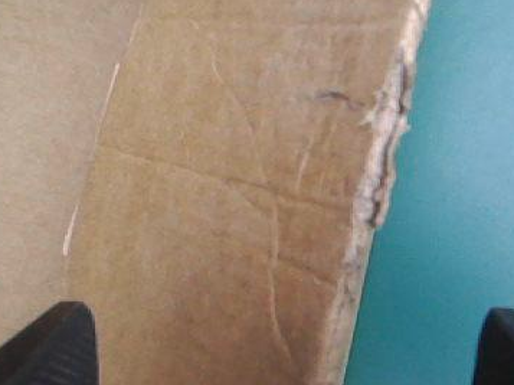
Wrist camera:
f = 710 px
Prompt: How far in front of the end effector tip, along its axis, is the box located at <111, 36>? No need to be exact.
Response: 0.14 m

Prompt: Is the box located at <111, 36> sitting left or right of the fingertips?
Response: Left

